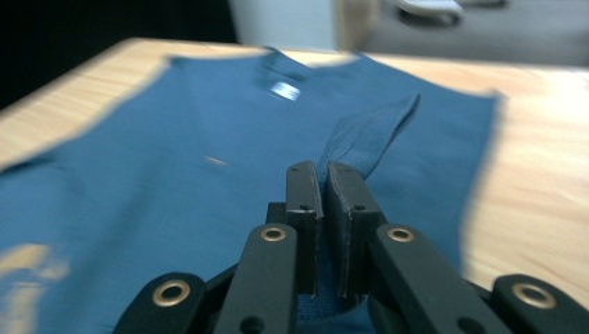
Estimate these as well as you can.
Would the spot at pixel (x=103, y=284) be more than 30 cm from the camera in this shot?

No

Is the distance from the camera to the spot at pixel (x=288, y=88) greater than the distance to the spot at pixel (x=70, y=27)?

No

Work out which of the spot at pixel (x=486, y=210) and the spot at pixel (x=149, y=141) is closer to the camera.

Should be the spot at pixel (x=486, y=210).

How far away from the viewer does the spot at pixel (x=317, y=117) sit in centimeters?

Close to 31.2 cm.

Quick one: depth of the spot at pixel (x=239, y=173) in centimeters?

The camera is 27.2 cm from the spot at pixel (x=239, y=173).

